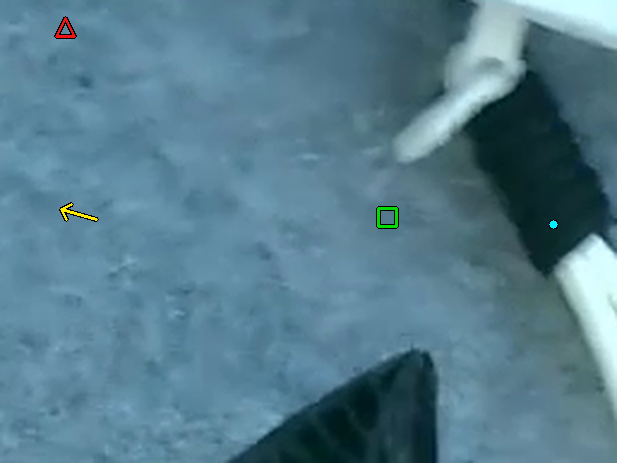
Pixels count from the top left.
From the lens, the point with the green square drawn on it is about 195 mm away.
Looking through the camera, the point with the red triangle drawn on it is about 198 mm away.
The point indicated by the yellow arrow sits 203 mm from the camera.
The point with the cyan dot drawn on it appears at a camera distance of 183 mm.
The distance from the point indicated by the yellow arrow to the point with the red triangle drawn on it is 32 mm.
